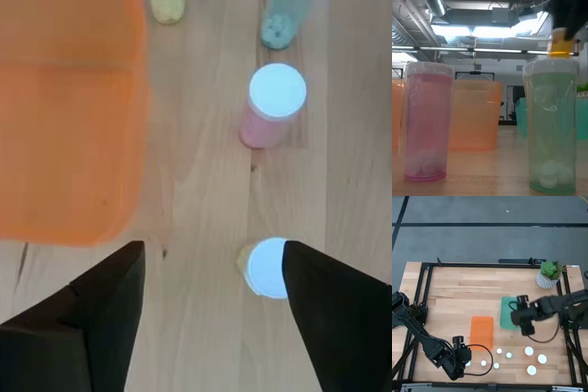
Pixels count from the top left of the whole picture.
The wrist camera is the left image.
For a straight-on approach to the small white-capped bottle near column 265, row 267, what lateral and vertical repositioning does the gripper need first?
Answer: To line the gripper up with the small white-capped bottle near column 265, row 267, it should move 2.7 centimetres right and 2.4 centimetres down.
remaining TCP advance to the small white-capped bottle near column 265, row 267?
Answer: In the pointing direction, the distance still to close between the jaws and the small white-capped bottle near column 265, row 267 is 3.7 centimetres.
